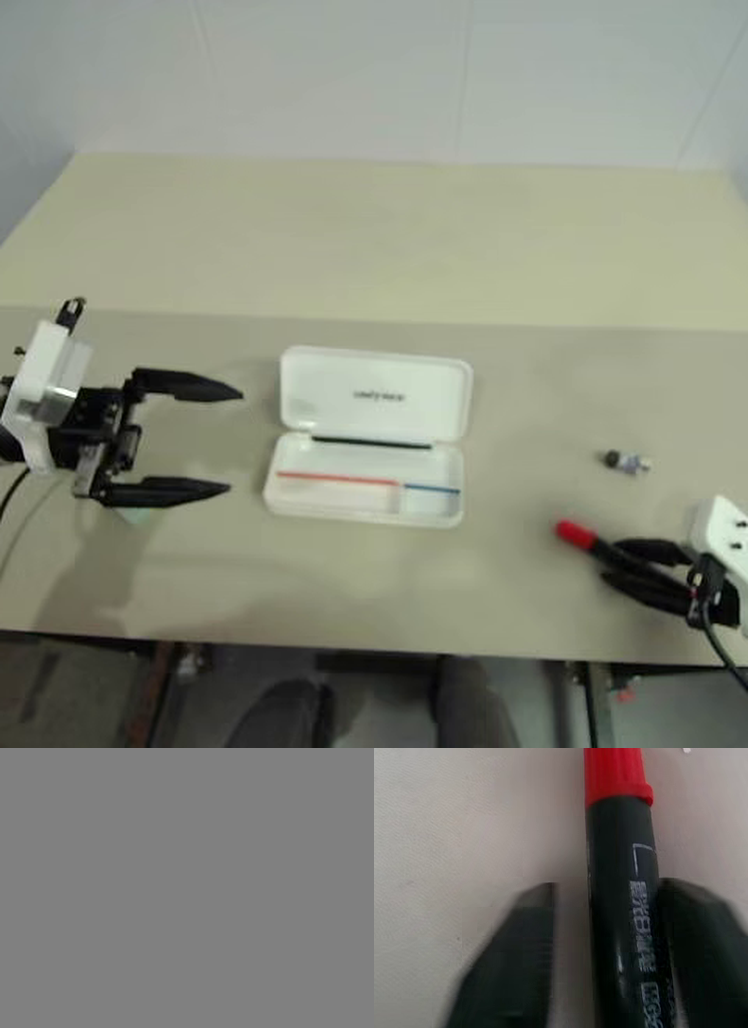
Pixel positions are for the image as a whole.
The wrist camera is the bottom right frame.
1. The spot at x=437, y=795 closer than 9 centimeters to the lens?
no
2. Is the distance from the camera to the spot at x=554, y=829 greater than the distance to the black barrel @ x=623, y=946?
yes
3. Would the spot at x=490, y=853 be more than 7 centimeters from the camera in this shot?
yes
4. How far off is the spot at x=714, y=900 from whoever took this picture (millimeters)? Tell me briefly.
The estimated depth of the spot at x=714, y=900 from the camera is 76 millimeters.
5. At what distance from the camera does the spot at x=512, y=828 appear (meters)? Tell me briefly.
The range from the camera to the spot at x=512, y=828 is 0.116 meters.
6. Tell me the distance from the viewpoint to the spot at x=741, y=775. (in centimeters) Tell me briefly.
Measured from the camera, the spot at x=741, y=775 is 11.6 centimeters away.
